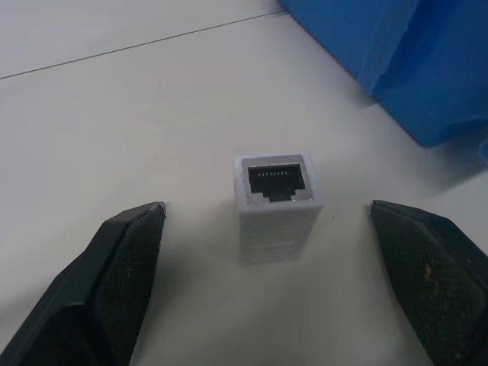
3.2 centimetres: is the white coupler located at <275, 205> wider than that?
no

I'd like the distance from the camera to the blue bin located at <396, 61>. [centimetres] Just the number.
11.1

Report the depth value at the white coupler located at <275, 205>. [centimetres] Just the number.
7.5

